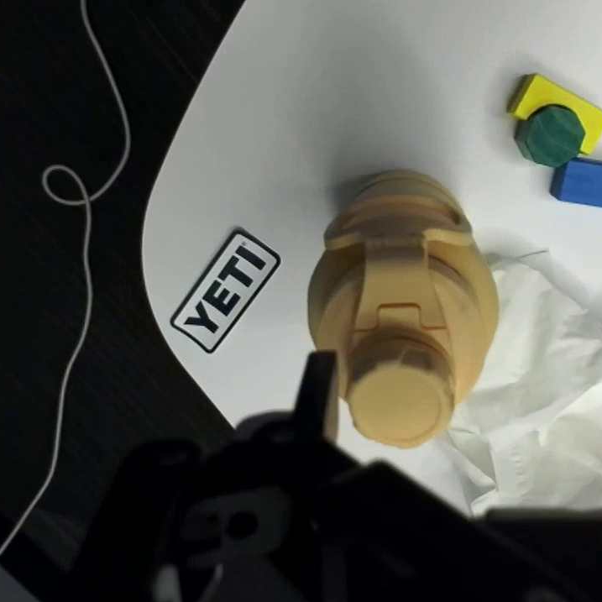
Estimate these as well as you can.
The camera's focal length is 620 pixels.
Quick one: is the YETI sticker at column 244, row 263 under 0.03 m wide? no
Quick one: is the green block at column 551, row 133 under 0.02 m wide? no
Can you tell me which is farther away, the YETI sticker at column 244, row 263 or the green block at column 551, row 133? It would be the YETI sticker.
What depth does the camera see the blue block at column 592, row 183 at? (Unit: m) The depth is 0.425 m.
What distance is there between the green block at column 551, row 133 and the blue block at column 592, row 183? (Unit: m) The distance is about 0.048 m.
